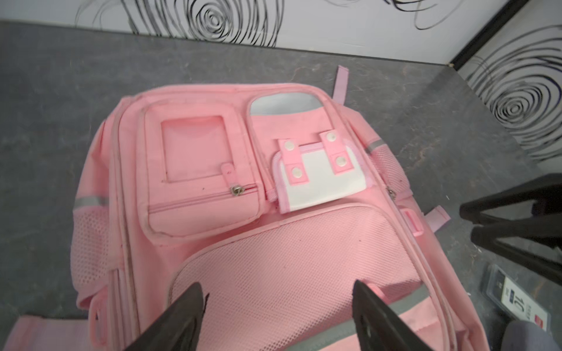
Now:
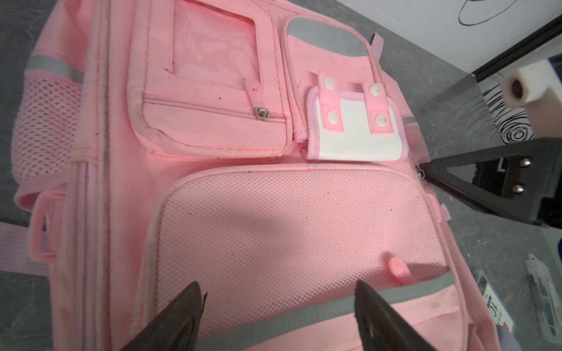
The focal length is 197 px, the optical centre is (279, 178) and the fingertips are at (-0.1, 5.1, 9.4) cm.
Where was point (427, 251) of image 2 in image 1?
[400, 271]
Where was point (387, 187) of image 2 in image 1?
[353, 222]
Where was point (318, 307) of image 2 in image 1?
[304, 343]
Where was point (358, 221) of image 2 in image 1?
[329, 260]
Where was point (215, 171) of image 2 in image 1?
[206, 249]
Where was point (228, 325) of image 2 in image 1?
out of view
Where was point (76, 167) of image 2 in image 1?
[111, 274]
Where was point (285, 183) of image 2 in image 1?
[261, 243]
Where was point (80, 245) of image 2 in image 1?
[120, 331]
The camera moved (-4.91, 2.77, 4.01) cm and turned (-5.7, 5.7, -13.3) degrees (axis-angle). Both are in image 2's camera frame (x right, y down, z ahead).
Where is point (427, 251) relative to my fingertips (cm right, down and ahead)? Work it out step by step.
Match in image 1: (400, 271)
Lens distortion: small
With the camera's turn undone = (400, 271) rotated by (5.7, -5.7, 13.3) degrees = (350, 265)
Disparity in x = 350 - 427 = -77 px
Pixels from centre = 350 - 279 = 71 px
Depth = (focal length · move right - pixels from centre · move ahead) / disparity = (197 · (-4.91) - 71 · 4.01) / (-77) = (-967.27 - 284.71) / (-77) = -1251.98 / (-77) = 16.3 cm
Right of the camera ≈ 12.4 cm
Down from the camera ≈ 5.6 cm
From the fingertips = (right, down, depth) - fingertips = (12.4, 5.6, 16.3) - (-0.1, 5.1, 9.4) = (12.5, 0.5, 6.9) cm
Between the fingers? no
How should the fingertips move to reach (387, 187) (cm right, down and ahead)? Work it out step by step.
Match in image 1: (353, 222)
Lens distortion: small
With the camera's turn undone = (353, 222) rotated by (5.7, -5.7, 13.3) degrees = (321, 214)
Disparity in x = 321 - 387 = -66 px
Pixels from centre = 321 - 279 = 42 px
Depth = (focal length · move right - pixels from centre · move ahead) / disparity = (197 · (-4.91) - 42 · 4.01) / (-66) = (-967.27 - 168.42) / (-66) = -1135.69 / (-66) = 17.2 cm
Right of the camera = (x - centre x) · depth / focal length = (387 - 279) · 17.2 / 197 = 9.4 cm
Down from the camera = (y - centre y) · depth / focal length = (187 - 178) · 17.2 / 197 = 0.8 cm
From the fingertips = (right, down, depth) - fingertips = (9.4, 0.8, 17.2) - (-0.1, 5.1, 9.4) = (9.5, -4.3, 7.8) cm
Between the fingers? no
